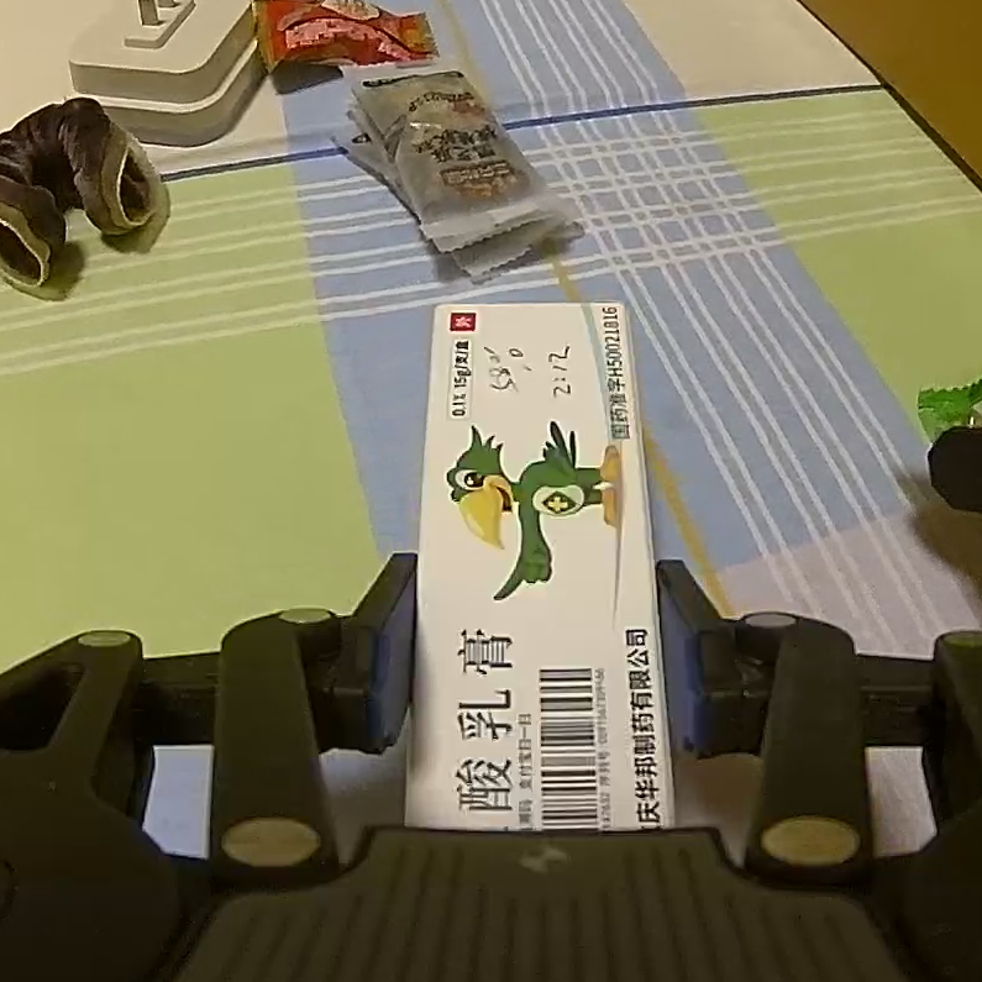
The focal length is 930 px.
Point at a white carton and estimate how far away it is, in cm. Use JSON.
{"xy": [541, 728], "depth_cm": 12.7}
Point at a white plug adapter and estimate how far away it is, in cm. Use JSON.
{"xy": [171, 58], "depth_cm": 27.7}
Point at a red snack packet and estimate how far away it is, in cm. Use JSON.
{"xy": [350, 31], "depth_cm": 30.9}
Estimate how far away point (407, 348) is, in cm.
24.5
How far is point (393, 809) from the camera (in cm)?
15.4
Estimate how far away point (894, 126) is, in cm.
33.8
